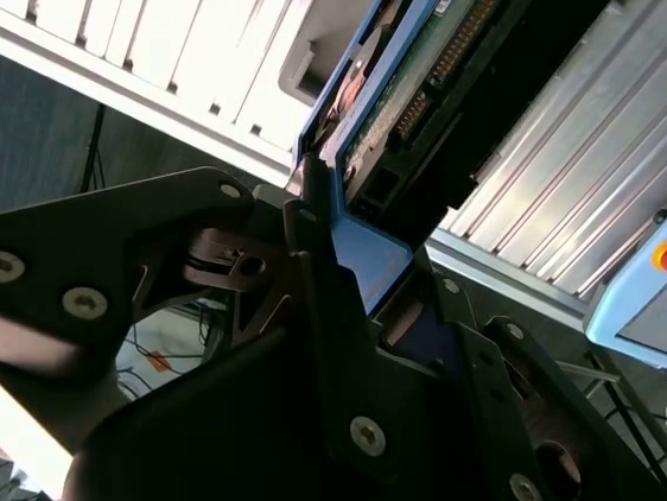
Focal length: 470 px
How far off is the disk at (415, 94) from whoever took this picture? A rough figure will do. -> around 5 in
I want to know how far the spot at pixel (112, 311) is from the camera. A rough figure will do. -> around 3 in
What's the distance to the spot at pixel (423, 93) from the camera position? A rough figure will do. -> around 5 in
What distance is the spot at pixel (588, 357) from the camera at? A rough figure will do. -> around 67 in
From where the camera is, is the spot at pixel (221, 215) the more distant one compared to the spot at pixel (45, 464)? Reply YES or NO. -> YES
If I drew a straight line from the disk at (415, 94) to the spot at pixel (45, 464), how long would it be? A rough figure will do. -> around 4 in
Distance from the spot at pixel (112, 311) to the spot at pixel (503, 93)? A rough figure will do. -> around 4 in
